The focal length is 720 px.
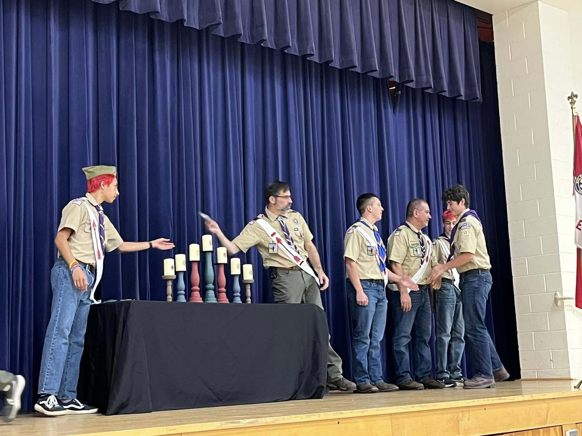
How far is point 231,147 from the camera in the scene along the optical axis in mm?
5238

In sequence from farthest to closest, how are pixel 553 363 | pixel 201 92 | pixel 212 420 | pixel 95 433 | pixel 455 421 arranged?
pixel 553 363
pixel 201 92
pixel 455 421
pixel 212 420
pixel 95 433

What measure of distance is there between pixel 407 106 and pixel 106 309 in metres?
3.77

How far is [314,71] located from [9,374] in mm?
3623

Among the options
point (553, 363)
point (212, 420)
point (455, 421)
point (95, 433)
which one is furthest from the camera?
point (553, 363)

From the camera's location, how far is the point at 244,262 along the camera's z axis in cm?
520

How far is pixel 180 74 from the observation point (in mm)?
5078

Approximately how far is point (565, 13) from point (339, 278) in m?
3.55

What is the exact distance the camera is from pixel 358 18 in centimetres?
598

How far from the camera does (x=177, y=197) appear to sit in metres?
4.97

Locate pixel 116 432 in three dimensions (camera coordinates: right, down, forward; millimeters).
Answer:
(-581, 712, 2381)

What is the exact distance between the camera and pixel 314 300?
4.95 metres

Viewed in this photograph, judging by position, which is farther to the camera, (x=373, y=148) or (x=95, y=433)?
(x=373, y=148)

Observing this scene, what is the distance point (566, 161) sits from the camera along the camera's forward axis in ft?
21.4

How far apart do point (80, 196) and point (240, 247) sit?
107 cm

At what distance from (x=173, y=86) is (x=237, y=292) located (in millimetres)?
1572

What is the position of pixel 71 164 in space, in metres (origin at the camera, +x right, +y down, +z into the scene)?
(-1.36, -0.33, 4.44)

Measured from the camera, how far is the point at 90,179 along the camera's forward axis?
3992mm

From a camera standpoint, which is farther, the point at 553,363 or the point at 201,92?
the point at 553,363

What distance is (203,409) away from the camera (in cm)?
362

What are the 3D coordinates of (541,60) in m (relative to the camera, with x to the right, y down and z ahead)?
(2.29, -1.44, 6.57)

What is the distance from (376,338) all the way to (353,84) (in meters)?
2.28

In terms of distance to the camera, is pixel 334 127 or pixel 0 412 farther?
pixel 334 127
